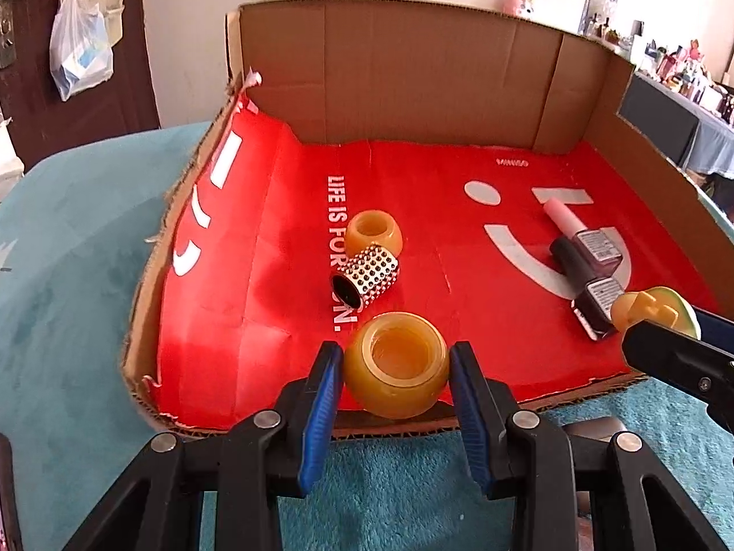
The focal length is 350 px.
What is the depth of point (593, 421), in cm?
14.4
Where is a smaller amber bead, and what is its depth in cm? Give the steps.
Pixel: (375, 235)
Opposite edges: (345, 233), (401, 232)
Size in pixels = √((401 - 345)² + (233 - 232)²) = 56 px
True size ≈ 3.3 cm
Distance = focal length · true size / size in pixels = 350 · 3.3 / 56 = 20.6 cm
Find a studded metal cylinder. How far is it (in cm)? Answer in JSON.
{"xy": [367, 275], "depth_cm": 17.9}
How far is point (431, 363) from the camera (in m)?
0.107
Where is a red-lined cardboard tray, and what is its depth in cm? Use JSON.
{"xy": [655, 166], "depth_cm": 24.5}
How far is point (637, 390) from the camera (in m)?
0.171
